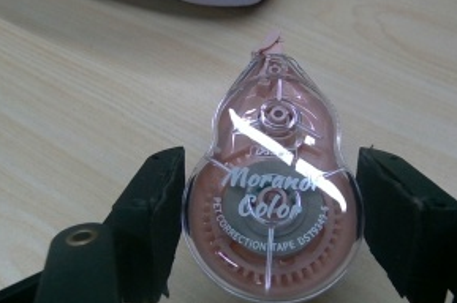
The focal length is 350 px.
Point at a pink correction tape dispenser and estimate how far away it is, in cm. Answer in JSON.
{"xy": [272, 212], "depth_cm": 8.4}
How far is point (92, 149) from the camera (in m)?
0.157
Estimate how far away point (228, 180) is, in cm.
8.7
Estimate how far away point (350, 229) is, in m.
0.085
